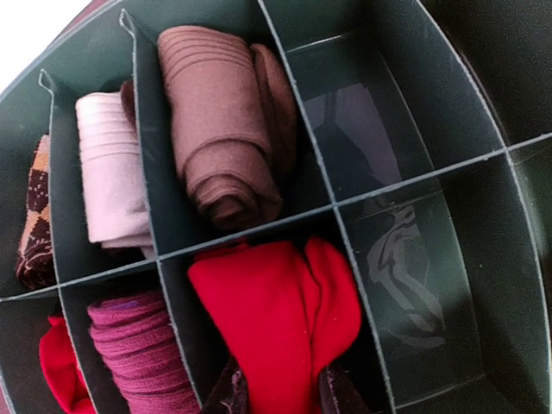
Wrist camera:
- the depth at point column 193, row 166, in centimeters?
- About 10.2 centimeters.
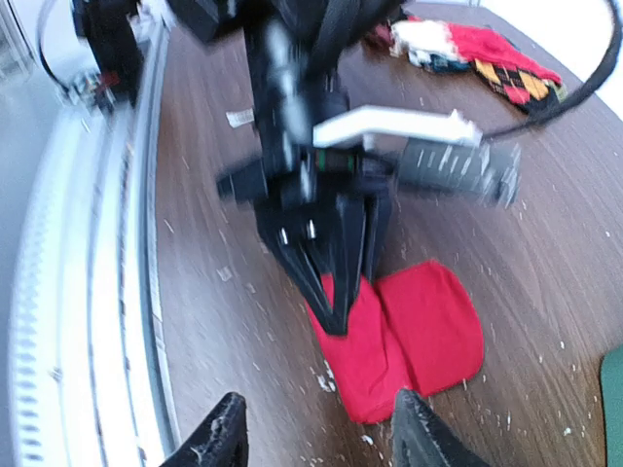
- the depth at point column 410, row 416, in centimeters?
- About 7.8 centimeters.
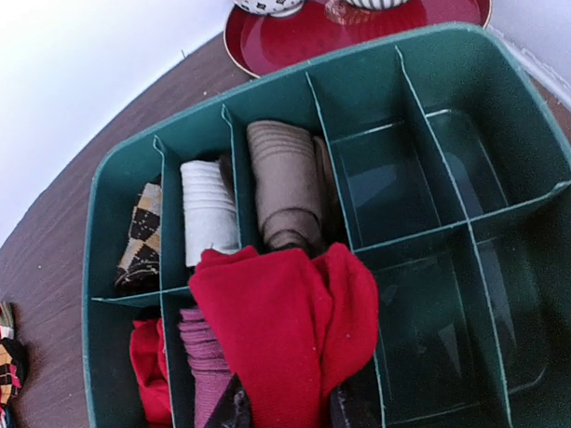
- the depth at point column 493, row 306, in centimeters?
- About 16.9 centimeters.
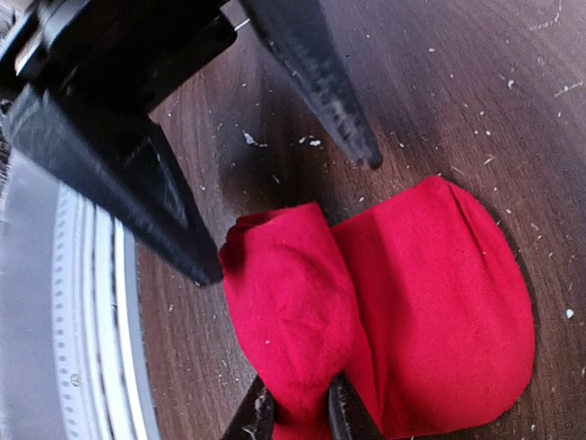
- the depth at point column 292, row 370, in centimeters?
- About 7.4 centimeters.
